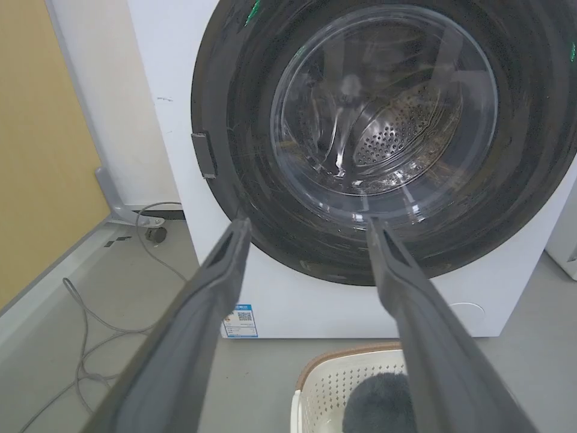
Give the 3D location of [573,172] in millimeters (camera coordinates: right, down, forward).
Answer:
(411, -64, 377)

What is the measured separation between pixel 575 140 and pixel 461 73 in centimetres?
16.1

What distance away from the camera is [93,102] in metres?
0.943

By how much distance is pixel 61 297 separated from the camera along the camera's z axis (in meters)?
0.875

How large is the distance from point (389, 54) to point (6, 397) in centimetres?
96.8

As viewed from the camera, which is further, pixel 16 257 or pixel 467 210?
pixel 16 257

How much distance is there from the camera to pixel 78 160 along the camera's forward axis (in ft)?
3.067

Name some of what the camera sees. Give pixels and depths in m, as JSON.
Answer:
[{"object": "door", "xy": [534, 119], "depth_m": 0.320}]

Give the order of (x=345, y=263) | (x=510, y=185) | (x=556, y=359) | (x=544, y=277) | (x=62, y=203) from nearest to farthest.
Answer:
1. (x=510, y=185)
2. (x=345, y=263)
3. (x=556, y=359)
4. (x=544, y=277)
5. (x=62, y=203)

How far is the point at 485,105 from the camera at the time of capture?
0.360m

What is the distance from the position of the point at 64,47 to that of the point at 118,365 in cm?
87.8

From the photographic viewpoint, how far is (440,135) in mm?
413

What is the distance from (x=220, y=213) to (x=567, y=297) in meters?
0.867

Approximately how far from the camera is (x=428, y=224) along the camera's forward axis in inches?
16.81

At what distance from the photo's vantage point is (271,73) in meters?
0.356

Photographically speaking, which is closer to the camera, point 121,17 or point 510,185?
point 510,185

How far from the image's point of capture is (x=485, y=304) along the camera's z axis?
534mm

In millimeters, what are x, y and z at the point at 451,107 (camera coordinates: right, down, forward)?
(226, -152, 385)
